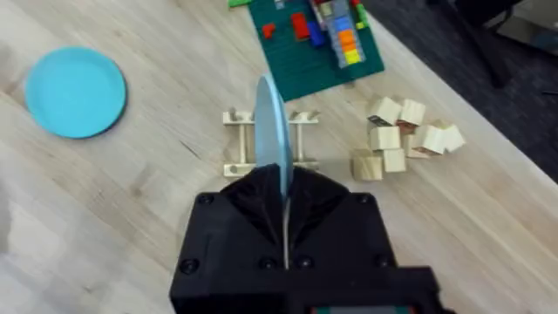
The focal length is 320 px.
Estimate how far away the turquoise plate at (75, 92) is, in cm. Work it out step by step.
Real size ~ 11.7 cm
Edges: (75, 46), (75, 139)
Size in pixels = 139 - 46 = 93 px
Depth = focal length * real size / size in pixels = 320 * 11.7 / 93 = 40.3 cm
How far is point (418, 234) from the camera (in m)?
0.458
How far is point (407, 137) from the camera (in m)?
0.435
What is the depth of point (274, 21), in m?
0.442
